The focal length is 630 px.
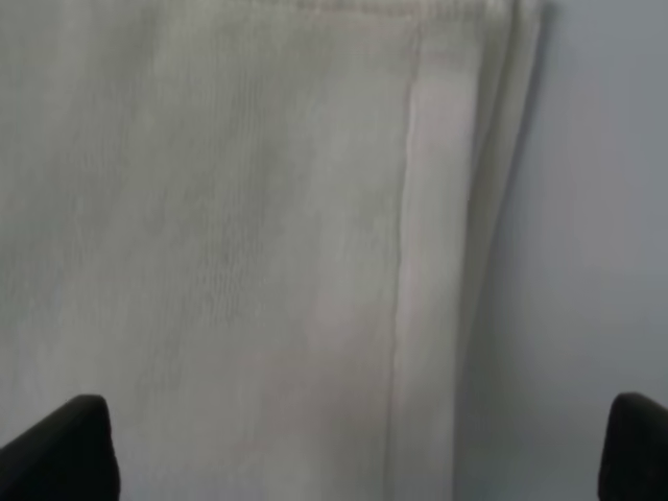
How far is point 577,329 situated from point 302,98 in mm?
113

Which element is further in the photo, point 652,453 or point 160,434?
point 160,434

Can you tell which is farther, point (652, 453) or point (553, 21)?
point (553, 21)

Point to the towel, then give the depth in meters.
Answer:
(209, 261), 0.186 meters

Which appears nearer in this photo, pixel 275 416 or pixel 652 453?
pixel 652 453

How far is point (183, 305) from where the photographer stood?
0.614 feet

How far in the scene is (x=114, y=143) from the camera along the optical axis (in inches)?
7.04

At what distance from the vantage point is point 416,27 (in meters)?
0.183

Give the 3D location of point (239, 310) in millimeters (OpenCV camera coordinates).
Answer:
(-28, 17, 189)

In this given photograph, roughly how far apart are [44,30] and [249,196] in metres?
0.071

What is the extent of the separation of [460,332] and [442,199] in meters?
0.042

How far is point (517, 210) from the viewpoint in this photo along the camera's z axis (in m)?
0.196

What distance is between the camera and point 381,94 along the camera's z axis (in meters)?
0.185

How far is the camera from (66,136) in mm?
177

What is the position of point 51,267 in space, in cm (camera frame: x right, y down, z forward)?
(-8.0, 0.4, 18.2)

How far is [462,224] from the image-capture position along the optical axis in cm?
19.4

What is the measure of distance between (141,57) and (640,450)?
153mm

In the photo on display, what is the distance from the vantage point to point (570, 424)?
0.207 m
